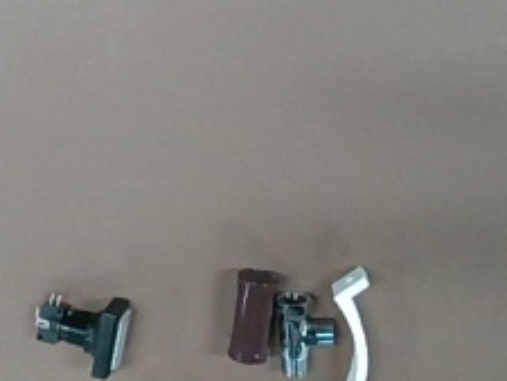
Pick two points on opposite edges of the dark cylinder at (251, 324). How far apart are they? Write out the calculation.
Physical size ≈ 6.5 cm
Edges: (246, 364), (260, 272)
Size in the image = sqrt((260 - 246)^2 + (364 - 272)^2) = 93 px
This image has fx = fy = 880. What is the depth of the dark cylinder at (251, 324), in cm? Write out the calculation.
Distance from the camera = focal length * physical size / size in the image = 880 * 6.5 / 93 = 61.5 cm
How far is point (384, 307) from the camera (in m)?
0.621
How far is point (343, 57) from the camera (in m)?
0.586
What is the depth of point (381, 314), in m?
0.622
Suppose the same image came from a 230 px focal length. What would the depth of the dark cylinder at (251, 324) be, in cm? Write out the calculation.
Distance from the camera = focal length * physical size / size in the image = 230 * 6.5 / 93 = 16.1 cm
